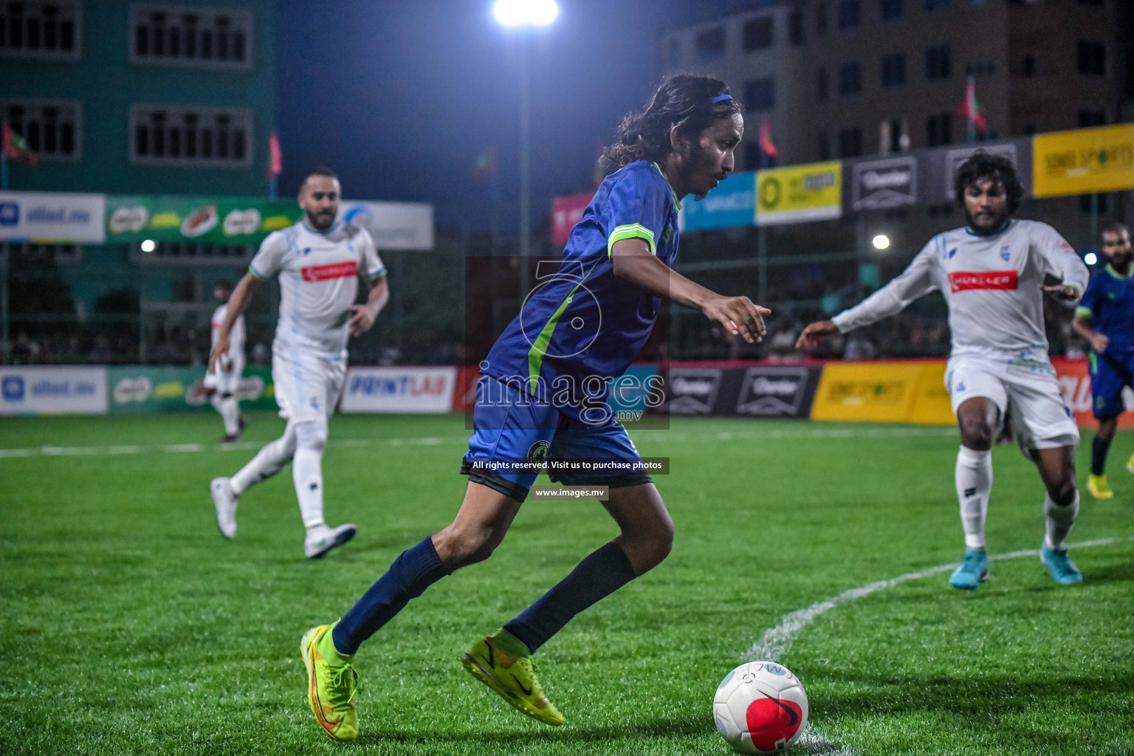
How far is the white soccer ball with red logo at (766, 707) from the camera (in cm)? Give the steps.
Edges: (712, 707), (808, 707)
Actual size ≈ 29.6 cm
Size in pixels = 808 - 712 = 96 px
Focal length ≈ 1080 px
Depth = focal length * actual size / size in pixels = 1080 * 29.6 / 96 = 333.0 cm
